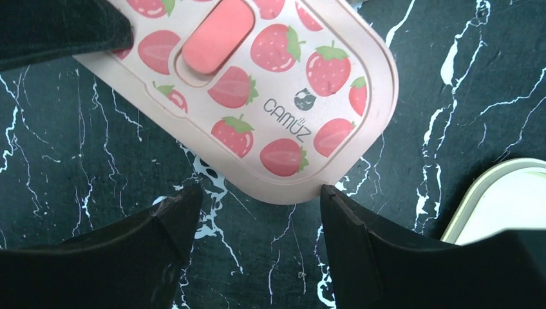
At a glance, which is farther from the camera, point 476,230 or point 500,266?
point 476,230

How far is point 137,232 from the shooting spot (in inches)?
3.21

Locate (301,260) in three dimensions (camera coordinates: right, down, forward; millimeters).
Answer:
(22, 83, 225)

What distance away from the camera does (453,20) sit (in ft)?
0.573

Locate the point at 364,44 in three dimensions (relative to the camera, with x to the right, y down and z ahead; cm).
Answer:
(4.3, -5.3, 13.0)

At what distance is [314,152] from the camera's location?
5.58 inches

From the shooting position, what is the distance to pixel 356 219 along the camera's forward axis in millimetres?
92

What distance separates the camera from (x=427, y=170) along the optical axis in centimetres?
20.3

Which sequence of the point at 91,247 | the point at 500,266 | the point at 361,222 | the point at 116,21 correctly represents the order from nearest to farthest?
the point at 500,266, the point at 91,247, the point at 361,222, the point at 116,21

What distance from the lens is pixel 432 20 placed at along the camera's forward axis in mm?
175

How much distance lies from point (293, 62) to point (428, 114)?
0.116 metres

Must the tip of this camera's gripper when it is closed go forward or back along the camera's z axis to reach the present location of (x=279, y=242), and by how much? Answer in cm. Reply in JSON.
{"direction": "forward", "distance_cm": 7.1}

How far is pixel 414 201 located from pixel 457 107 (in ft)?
0.238

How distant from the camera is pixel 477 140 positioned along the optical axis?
0.196m

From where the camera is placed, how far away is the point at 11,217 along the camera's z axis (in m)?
0.217

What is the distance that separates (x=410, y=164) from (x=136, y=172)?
200 mm

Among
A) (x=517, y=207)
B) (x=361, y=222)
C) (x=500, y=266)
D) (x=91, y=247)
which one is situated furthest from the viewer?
(x=517, y=207)

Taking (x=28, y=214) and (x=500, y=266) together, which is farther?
(x=28, y=214)

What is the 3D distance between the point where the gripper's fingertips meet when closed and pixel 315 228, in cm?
8.7

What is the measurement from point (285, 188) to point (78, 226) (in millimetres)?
179

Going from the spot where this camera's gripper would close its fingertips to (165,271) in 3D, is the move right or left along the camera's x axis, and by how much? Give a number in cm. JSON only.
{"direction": "left", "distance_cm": 3.1}

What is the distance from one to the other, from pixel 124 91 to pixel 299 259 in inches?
6.78

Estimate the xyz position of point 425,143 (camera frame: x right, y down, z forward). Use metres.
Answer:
(0.108, -0.010, 0.197)

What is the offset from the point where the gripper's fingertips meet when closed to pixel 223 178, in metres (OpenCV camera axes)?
(-0.029, -0.002, 0.057)

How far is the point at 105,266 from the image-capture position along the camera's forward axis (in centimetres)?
6.3

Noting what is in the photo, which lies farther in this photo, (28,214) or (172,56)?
(28,214)

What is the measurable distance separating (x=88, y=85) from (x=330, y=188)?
175mm
